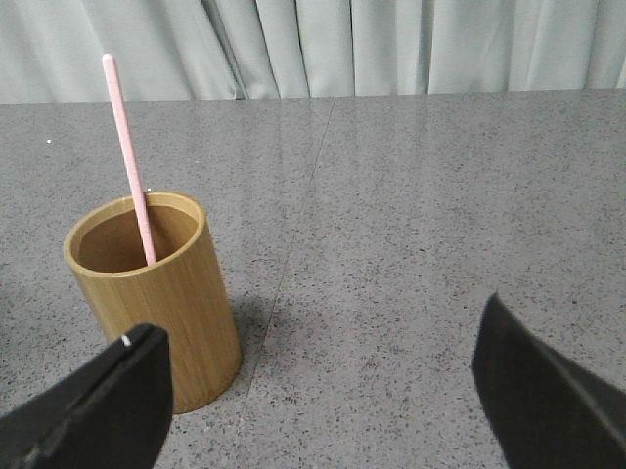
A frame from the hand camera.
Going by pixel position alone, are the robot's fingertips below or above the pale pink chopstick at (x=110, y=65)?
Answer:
The robot's fingertips appear below the pale pink chopstick at (x=110, y=65) in the camera image.
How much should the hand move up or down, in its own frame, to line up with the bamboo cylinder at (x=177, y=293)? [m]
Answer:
The gripper's vertical error to the bamboo cylinder at (x=177, y=293), expressed in its own frame, is 0.063 metres down.
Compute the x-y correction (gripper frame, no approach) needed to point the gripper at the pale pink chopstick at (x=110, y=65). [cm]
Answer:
You'd move 12.6 centimetres to the left and 5.7 centimetres up.
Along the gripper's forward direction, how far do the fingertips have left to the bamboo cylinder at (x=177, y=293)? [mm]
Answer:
145 millimetres along the approach axis.
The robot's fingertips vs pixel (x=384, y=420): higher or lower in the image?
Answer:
In the image, the robot's fingertips appear higher than pixel (x=384, y=420).
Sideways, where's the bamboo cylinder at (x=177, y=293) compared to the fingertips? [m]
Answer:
0.079 metres to the left.
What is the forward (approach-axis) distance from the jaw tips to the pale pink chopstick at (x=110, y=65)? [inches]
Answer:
Close to 8.3 inches.
